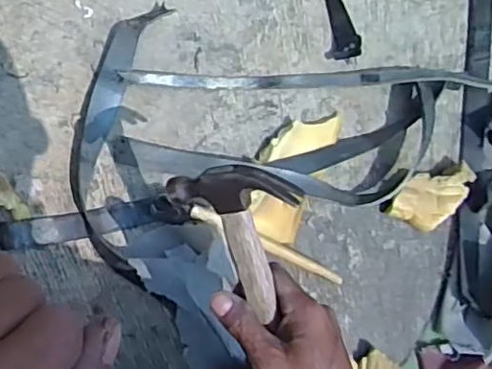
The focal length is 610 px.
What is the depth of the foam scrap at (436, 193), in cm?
72.2
